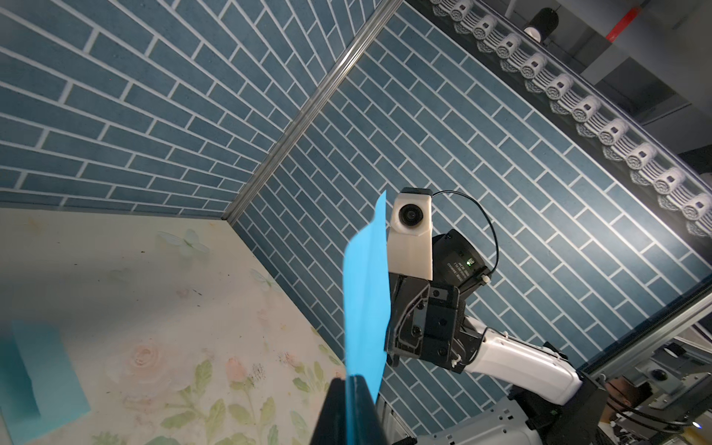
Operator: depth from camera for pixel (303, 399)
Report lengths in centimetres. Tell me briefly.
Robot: Seen from the camera, pixel (303, 399) lies at a depth of 54 cm.
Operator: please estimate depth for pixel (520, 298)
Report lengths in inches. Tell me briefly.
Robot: Looking through the camera, pixel (520, 298) is about 26 in away.
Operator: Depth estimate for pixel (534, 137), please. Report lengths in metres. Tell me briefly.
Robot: The distance from the camera to pixel (534, 137) is 0.63 m.
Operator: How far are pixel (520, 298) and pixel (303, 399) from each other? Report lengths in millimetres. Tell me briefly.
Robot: The actual distance between pixel (520, 298) and pixel (303, 399) is close to 590 mm.
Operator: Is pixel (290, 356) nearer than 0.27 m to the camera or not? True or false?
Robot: false
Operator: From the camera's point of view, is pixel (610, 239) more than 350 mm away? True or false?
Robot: true
